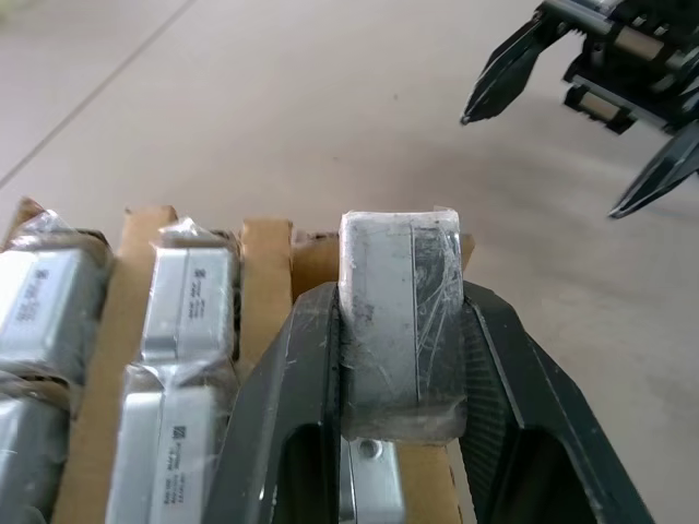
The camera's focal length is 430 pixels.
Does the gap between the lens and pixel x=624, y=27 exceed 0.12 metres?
Yes.
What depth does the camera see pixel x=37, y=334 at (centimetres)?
About 11.6 centimetres.
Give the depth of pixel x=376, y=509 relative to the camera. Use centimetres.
About 10.6 centimetres.
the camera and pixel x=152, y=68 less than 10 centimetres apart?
No.
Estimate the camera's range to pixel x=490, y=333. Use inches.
About 2.8 inches.
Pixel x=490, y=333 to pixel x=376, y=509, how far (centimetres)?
About 6.2 centimetres.
